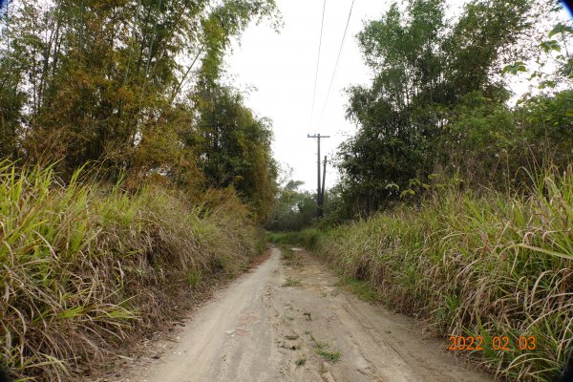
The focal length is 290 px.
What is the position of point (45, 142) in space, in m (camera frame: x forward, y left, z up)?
(4.05, 3.42, 0.68)

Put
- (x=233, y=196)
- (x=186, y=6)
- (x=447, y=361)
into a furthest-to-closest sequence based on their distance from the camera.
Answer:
1. (x=233, y=196)
2. (x=186, y=6)
3. (x=447, y=361)

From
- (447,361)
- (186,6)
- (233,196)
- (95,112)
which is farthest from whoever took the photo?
(233,196)

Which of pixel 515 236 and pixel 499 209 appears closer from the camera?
pixel 515 236

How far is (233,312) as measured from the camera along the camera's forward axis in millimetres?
4000

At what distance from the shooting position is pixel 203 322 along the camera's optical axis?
3594mm

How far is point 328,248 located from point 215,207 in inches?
178

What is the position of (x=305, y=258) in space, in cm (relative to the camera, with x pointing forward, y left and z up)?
(1265, -83, -298)

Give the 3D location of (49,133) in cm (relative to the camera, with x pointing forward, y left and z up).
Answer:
(442, 368, 90)

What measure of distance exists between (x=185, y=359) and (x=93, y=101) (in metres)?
4.97

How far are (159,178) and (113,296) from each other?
143 inches

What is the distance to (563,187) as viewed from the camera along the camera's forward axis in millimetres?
2525

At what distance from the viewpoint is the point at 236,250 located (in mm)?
8656

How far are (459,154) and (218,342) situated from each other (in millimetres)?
4995

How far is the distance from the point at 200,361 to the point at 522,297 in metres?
2.69

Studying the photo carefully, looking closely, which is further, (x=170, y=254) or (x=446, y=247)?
(x=170, y=254)

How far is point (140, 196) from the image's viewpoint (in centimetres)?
441

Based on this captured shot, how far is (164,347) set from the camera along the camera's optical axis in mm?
2768

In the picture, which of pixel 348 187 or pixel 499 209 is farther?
pixel 348 187

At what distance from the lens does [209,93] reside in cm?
1345

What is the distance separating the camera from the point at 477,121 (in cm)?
577

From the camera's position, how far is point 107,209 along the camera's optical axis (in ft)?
10.7

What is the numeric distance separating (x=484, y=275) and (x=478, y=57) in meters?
9.31
